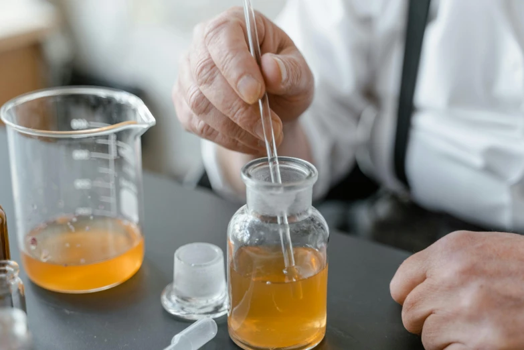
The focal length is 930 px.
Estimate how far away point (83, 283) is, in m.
0.63
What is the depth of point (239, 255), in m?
0.58
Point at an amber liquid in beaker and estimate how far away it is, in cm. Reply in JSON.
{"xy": [82, 254], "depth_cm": 63.2}
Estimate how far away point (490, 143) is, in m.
0.84
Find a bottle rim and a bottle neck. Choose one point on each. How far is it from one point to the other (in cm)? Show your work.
Bottle rim: at (284, 167), depth: about 58.6 cm
Bottle neck: at (279, 201), depth: about 56.2 cm
Gap across the image: about 2.1 cm
Depth gap = 58.6 - 56.2 = 2.4 cm
Distance = sqrt(gap across the image^2 + depth gap^2) = sqrt(2.1^2 + 2.4^2) = 3.2 cm
